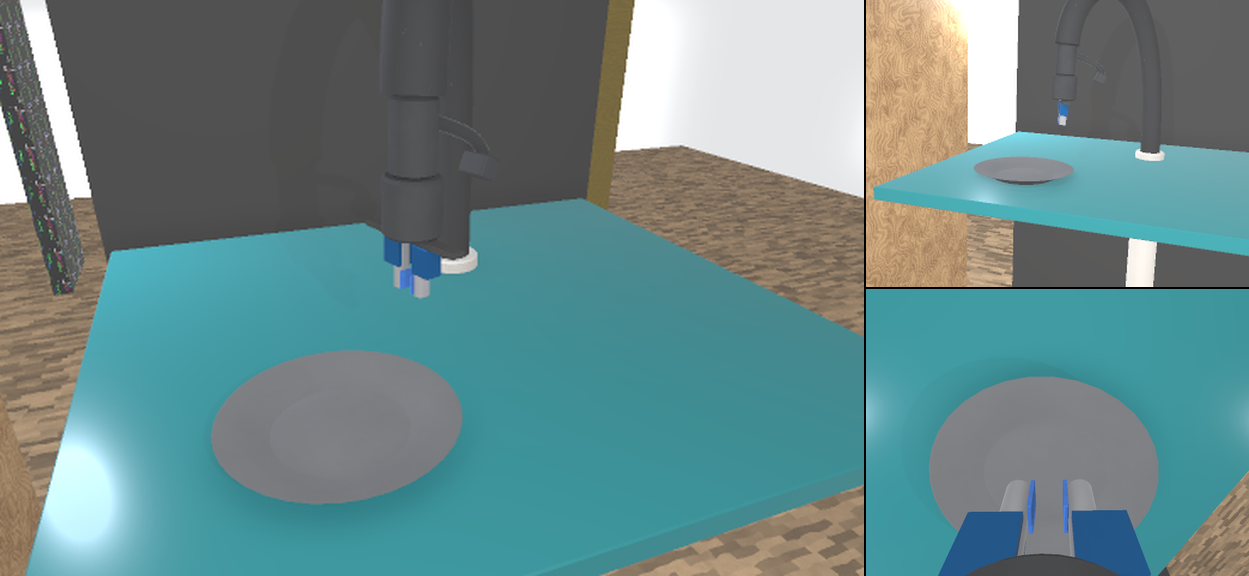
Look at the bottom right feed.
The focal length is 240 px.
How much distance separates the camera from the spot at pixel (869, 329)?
219 millimetres
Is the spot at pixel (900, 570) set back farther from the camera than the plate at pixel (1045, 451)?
Yes
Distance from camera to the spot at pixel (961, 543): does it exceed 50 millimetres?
Yes
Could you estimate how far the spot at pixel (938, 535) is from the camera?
331 millimetres
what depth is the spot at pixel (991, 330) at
221 millimetres
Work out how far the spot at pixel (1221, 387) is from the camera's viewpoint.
246 millimetres
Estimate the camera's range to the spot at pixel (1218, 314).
217 millimetres
